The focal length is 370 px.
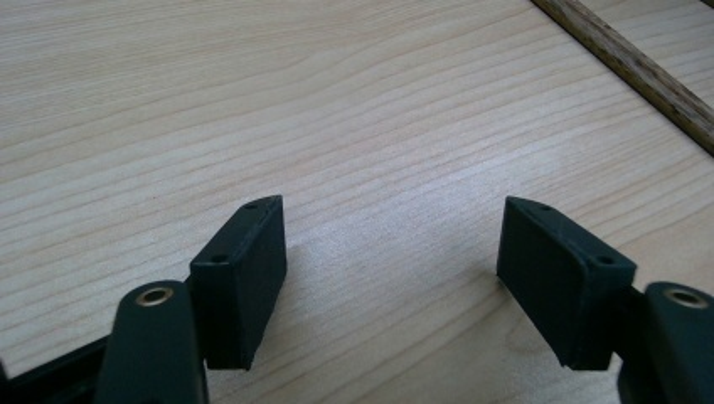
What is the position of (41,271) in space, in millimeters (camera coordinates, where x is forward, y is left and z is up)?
(105, 92, -20)

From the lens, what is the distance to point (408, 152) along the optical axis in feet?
0.43

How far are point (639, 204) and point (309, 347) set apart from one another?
0.389 feet

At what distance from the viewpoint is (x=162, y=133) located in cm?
13.2

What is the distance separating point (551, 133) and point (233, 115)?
121 mm

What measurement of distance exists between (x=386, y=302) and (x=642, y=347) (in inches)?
2.32

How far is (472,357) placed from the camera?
0.321 feet

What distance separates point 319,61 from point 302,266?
9.1 cm

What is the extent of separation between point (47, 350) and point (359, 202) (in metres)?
0.09

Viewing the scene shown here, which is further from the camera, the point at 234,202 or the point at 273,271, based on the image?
the point at 234,202

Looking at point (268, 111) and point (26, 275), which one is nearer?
point (26, 275)

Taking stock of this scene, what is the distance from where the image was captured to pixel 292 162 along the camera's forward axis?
0.419 feet

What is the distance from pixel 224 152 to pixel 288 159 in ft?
0.07

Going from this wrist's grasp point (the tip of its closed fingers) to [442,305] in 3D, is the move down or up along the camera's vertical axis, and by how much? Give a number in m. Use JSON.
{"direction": "down", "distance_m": 0.022}

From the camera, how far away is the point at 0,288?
10.2cm

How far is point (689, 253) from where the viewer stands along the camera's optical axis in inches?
4.53

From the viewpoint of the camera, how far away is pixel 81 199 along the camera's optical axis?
0.385 ft

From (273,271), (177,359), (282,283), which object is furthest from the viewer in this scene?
(282,283)

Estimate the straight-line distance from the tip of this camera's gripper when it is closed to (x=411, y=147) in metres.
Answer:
0.04

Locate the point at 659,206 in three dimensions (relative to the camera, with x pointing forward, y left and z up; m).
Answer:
(0.124, -0.103, -0.001)

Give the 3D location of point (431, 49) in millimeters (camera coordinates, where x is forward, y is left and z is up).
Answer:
(160, -33, 67)

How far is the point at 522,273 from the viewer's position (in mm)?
84

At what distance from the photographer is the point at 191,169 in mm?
125

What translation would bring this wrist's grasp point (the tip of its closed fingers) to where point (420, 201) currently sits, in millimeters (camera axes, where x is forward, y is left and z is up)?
(8, -11, 8)

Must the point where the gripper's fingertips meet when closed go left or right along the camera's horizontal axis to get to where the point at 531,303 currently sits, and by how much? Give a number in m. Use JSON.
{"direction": "right", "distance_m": 0.029}

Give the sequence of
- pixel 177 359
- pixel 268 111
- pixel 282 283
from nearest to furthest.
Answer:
1. pixel 177 359
2. pixel 282 283
3. pixel 268 111

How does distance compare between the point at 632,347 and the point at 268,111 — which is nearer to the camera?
the point at 632,347
